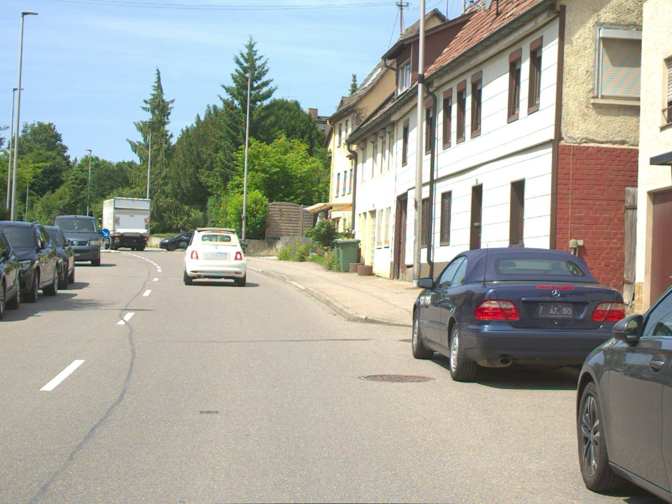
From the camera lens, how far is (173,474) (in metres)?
9.01

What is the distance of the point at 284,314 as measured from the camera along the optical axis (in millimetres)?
25303

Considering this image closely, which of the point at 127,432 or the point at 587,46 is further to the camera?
the point at 587,46

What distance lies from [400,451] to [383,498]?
1.83 metres

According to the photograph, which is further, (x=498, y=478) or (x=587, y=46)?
(x=587, y=46)

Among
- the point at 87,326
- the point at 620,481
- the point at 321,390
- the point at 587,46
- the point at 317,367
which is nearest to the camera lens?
the point at 620,481

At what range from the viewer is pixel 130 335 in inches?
780

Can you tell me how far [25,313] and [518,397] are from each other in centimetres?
1249

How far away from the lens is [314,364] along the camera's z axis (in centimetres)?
1619

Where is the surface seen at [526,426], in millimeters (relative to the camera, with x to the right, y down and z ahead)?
(1491, 1358, 11309)

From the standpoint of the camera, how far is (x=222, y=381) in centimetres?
1424

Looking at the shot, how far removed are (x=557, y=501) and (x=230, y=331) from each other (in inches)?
517

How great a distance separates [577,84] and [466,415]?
13576 millimetres

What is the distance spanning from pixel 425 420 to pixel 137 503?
13.0 ft

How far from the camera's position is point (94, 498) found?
26.5 feet

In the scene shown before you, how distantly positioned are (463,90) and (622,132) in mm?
8830

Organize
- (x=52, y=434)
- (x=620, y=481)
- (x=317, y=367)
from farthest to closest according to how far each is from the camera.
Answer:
(x=317, y=367)
(x=52, y=434)
(x=620, y=481)

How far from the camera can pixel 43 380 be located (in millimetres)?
14166

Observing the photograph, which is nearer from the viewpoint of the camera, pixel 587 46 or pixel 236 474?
pixel 236 474

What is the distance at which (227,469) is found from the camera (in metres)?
9.06

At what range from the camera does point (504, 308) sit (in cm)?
1387

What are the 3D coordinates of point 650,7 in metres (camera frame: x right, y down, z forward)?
(5.39, -4.16, 24.67)

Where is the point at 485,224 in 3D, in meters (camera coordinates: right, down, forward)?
(3.17, -0.59, 30.52)
